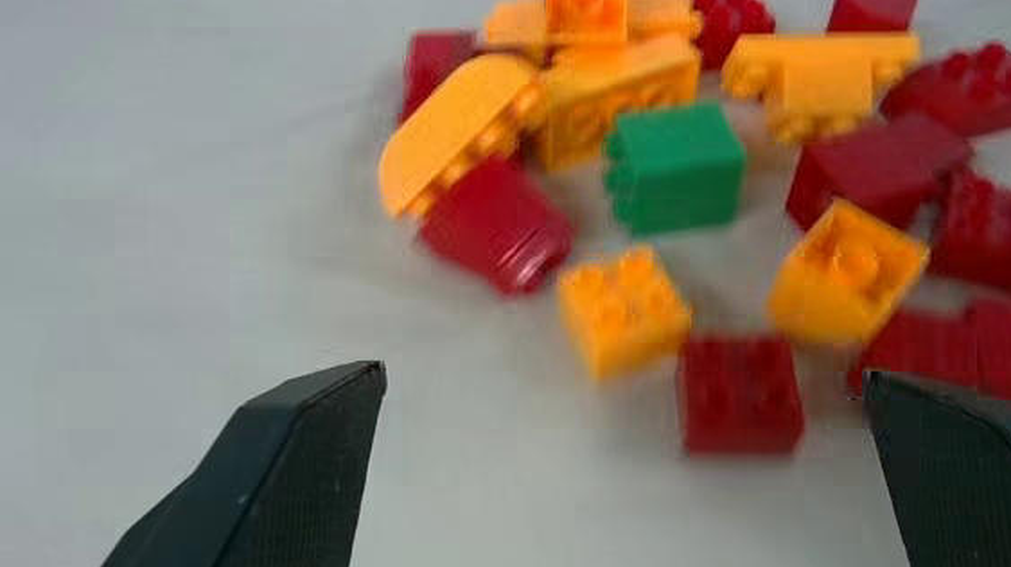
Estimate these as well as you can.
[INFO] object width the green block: 4.8 centimeters.
